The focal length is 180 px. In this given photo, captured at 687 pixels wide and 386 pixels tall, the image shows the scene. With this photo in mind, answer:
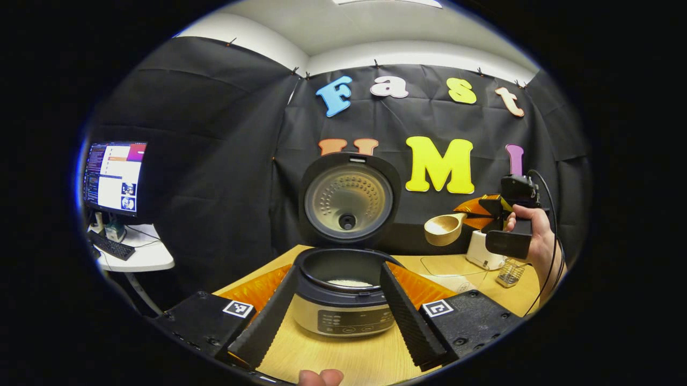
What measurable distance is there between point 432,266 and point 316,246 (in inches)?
19.64

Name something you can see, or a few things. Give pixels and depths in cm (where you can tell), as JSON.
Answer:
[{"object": "counter", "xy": [343, 359]}, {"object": "white toaster", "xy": [480, 252], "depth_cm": 49.0}, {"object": "wire chopstick holder", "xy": [510, 273]}, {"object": "wooden spoon", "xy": [443, 229]}]

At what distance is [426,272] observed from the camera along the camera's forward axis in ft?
1.681

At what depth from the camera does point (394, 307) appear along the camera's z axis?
9.0 centimetres

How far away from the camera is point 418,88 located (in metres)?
0.684

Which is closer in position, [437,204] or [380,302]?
[380,302]

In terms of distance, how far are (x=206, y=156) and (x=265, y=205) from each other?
1.444ft

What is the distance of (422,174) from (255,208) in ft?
2.763

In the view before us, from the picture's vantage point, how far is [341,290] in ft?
0.641

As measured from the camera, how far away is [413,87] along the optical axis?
696mm

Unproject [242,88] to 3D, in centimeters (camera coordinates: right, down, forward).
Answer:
(-55.8, -68.1, 64.3)

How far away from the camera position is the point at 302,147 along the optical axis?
0.869m

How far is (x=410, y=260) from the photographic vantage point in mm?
643

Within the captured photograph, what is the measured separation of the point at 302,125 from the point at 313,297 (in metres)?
0.957

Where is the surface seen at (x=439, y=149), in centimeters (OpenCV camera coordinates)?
(43.6, -23.1, 65.1)

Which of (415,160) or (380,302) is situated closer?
(380,302)

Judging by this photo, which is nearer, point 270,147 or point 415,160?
point 415,160

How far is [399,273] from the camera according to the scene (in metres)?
0.121
